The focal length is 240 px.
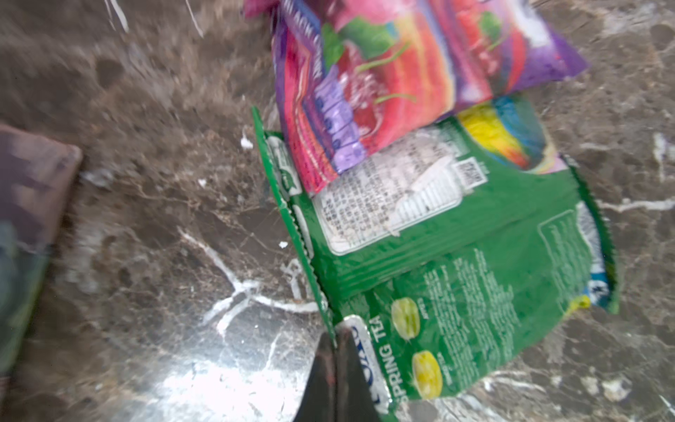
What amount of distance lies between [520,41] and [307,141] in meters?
0.10

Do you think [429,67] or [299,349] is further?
[299,349]

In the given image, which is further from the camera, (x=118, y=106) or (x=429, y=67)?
(x=118, y=106)

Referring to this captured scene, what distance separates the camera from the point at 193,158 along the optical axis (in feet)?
0.43

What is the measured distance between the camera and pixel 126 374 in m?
0.12

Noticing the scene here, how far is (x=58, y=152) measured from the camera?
11.7 centimetres

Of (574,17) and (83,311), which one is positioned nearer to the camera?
(83,311)

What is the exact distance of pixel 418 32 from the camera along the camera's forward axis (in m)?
0.09

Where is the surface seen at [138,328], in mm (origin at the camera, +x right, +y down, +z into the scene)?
(-106, 59, 125)

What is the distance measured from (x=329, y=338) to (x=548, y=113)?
17.1 centimetres

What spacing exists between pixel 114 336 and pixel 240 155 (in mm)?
111

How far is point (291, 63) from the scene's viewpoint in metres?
0.11

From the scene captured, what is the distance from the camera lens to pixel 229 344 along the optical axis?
0.13m

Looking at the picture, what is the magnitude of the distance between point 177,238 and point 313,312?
0.08 m

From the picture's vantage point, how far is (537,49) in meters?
0.10

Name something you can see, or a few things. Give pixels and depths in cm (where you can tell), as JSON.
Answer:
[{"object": "pink-purple packet", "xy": [402, 66], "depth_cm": 9.1}, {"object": "green packet", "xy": [475, 237]}]

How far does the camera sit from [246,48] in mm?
136

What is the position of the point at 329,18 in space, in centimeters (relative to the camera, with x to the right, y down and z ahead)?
(-0.3, -7.3, 9.6)
